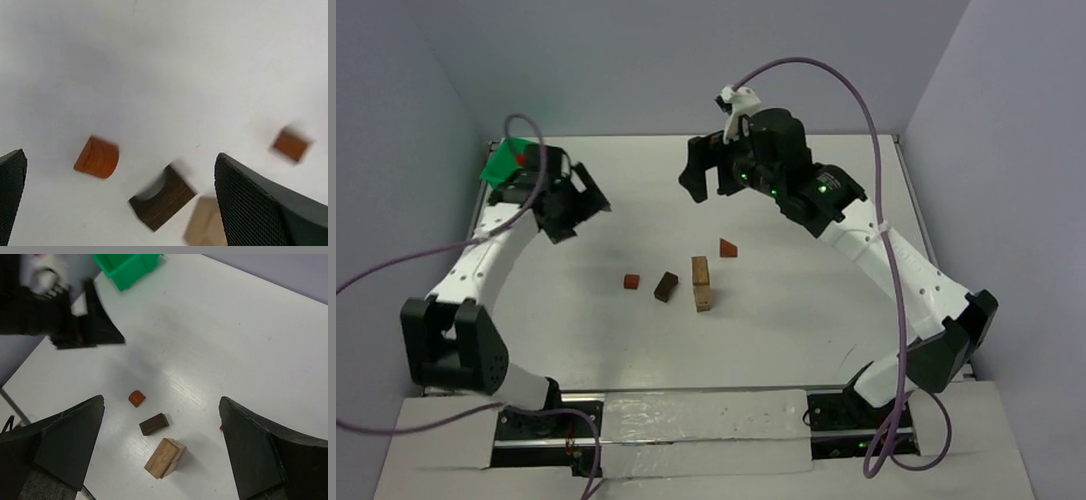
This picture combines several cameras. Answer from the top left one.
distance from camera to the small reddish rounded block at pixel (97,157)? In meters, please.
0.293 m

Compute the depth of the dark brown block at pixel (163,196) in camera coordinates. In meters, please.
0.319 m

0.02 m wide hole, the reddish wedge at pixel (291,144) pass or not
no

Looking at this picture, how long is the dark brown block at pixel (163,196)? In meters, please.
0.059 m

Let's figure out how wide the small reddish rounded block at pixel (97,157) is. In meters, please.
0.033 m

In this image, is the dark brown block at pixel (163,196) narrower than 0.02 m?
no

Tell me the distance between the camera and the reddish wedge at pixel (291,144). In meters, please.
0.365 m

